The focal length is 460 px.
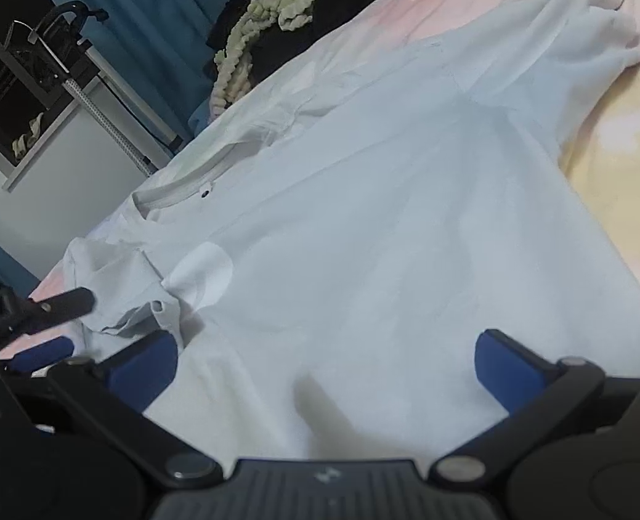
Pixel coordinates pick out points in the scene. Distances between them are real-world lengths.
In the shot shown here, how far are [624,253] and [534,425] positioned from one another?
0.454 feet

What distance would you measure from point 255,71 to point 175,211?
2.811ft

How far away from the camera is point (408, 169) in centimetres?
26.5

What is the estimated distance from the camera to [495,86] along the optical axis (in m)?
0.27

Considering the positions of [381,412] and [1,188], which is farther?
[1,188]

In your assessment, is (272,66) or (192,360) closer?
(192,360)

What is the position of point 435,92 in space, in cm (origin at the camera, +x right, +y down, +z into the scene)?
(8.3, -12.0, 30.7)

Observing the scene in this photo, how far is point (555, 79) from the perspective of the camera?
0.695 feet

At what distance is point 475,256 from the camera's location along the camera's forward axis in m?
0.19

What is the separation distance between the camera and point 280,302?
26.5 centimetres

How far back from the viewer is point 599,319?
0.452 feet

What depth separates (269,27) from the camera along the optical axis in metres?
1.14

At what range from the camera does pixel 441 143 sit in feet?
0.86

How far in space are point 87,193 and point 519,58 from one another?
1729 millimetres

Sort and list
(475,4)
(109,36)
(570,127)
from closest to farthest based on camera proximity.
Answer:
(570,127) → (475,4) → (109,36)

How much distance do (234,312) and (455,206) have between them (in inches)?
5.96

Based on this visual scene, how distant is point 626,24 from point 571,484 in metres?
0.31

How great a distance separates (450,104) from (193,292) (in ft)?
0.73

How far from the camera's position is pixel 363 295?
0.22 metres

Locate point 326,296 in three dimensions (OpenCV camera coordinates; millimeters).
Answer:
(3, 19, 241)

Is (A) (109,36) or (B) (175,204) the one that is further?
(A) (109,36)

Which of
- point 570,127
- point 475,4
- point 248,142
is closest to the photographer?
point 570,127

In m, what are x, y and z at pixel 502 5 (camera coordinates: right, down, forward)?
(0.155, -0.212, 0.323)
